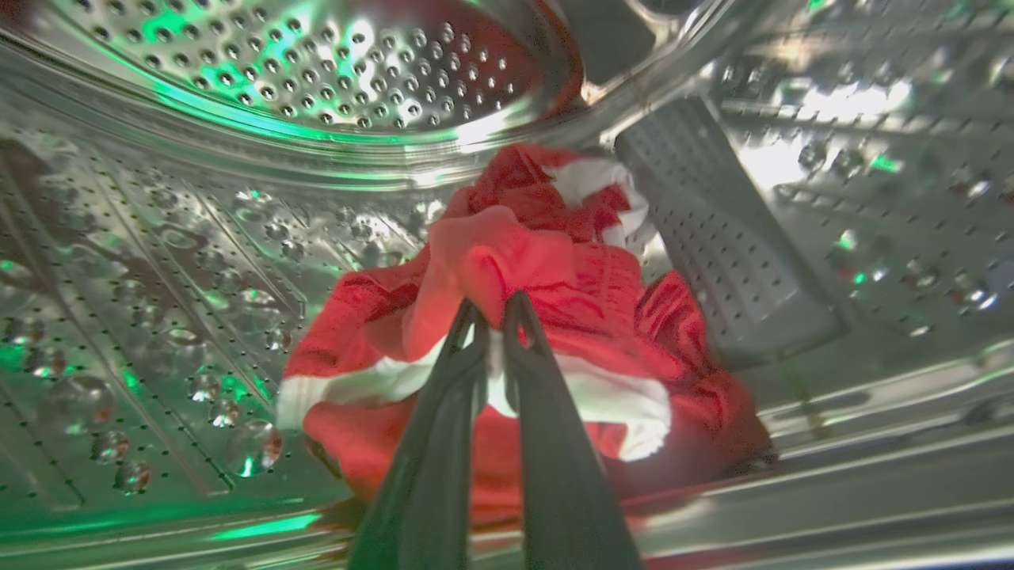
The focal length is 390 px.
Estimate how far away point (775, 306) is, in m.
0.198
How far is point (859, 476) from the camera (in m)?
0.109
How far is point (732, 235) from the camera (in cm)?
22.2
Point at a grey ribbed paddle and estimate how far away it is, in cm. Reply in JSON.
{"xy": [713, 238], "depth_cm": 23.1}
